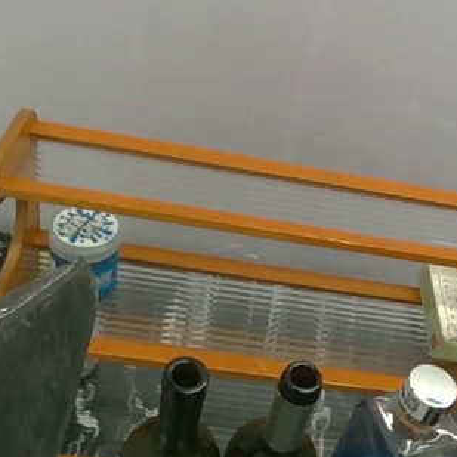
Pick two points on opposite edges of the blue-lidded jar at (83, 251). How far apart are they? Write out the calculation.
Real span ≈ 5.9 cm
Endpoints: (50, 248), (118, 256)
Span in pixels = √((118 - 50)² + (256 - 248)²) = 68 px
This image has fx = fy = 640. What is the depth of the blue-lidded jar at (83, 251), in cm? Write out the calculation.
Depth = focal length · real span / span in pixels = 640 · 5.9 / 68 = 55.5 cm
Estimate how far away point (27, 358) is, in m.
0.11
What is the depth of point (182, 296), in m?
0.64
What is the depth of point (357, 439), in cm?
46.0
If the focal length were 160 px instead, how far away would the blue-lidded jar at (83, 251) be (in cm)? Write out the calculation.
Depth = focal length · real span / span in pixels = 160 · 5.9 / 68 = 13.9 cm
